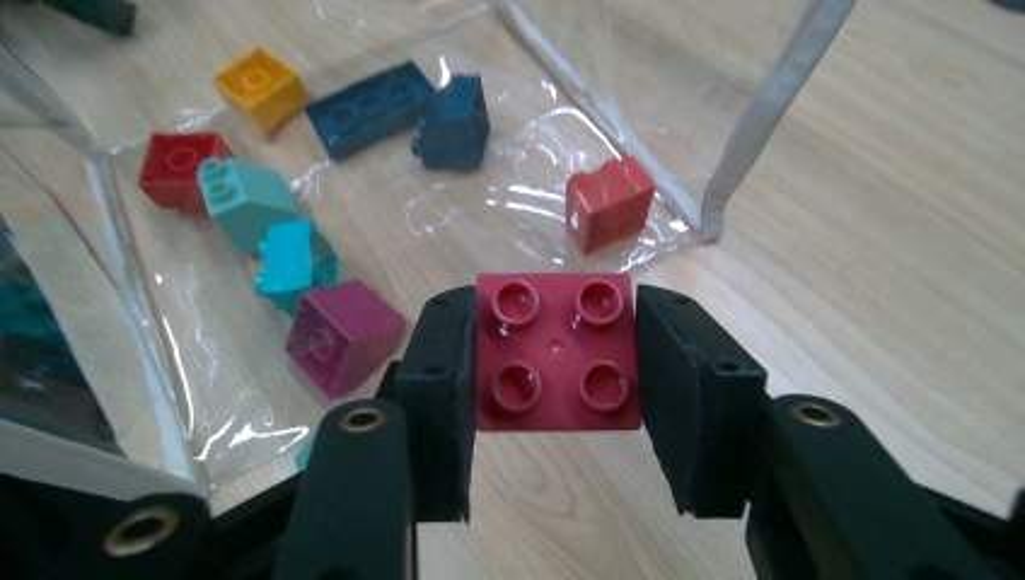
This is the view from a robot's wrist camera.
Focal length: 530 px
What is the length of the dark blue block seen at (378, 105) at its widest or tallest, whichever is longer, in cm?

~6.2 centimetres

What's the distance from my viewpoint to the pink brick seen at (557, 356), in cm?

~10.3 centimetres

